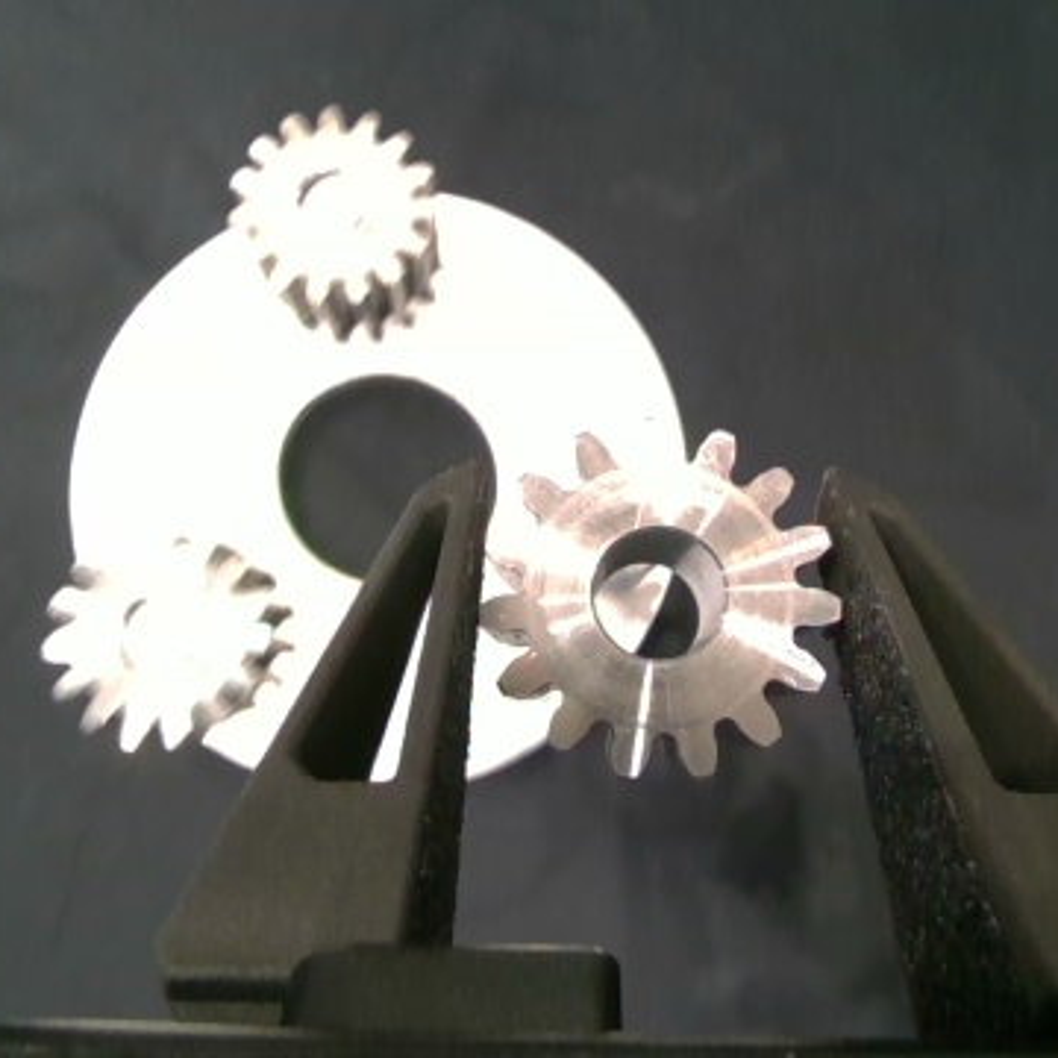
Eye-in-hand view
A grasp on the small silver stubby-toothed gear at (330, 216) requires a jaw opening of about 4.0 cm.
The straight-line distance between the white disc at (527, 342) and the small silver stubby-toothed gear at (330, 216) is 5.4 cm.
